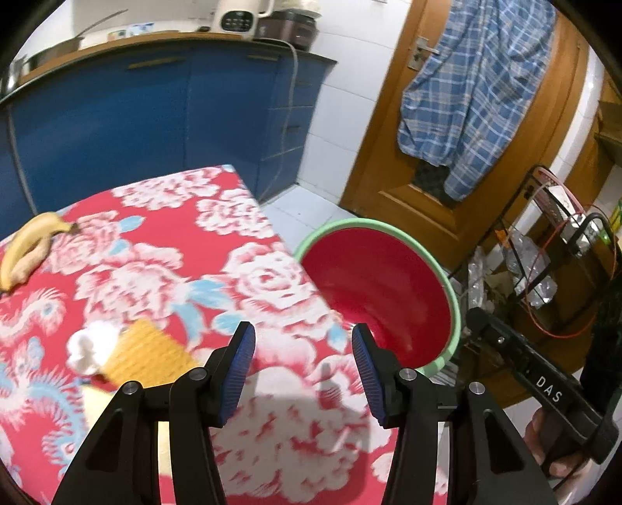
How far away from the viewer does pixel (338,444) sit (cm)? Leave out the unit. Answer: 15
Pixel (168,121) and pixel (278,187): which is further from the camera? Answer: pixel (278,187)
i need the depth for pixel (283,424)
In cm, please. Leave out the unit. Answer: 15
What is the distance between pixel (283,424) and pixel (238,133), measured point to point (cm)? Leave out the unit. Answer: 86
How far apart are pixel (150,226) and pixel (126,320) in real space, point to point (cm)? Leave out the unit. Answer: 13
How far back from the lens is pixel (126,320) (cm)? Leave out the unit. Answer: 17
